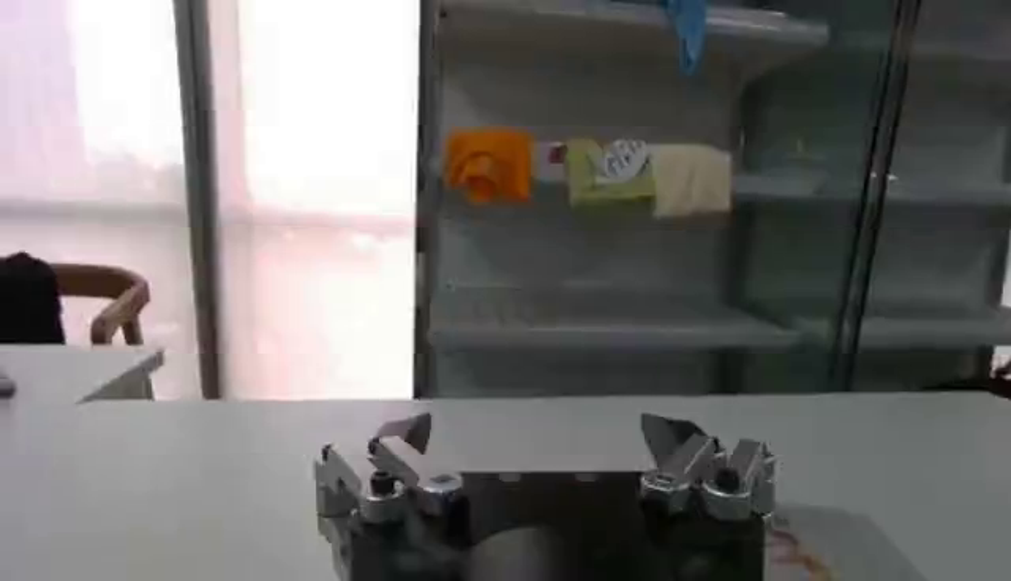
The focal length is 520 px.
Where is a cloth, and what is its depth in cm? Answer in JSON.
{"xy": [485, 169], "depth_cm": 105.3}
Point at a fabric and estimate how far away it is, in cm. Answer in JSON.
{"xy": [692, 176], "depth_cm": 114.2}
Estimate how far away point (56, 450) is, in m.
0.469
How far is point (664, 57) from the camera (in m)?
1.423
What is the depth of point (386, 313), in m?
1.712
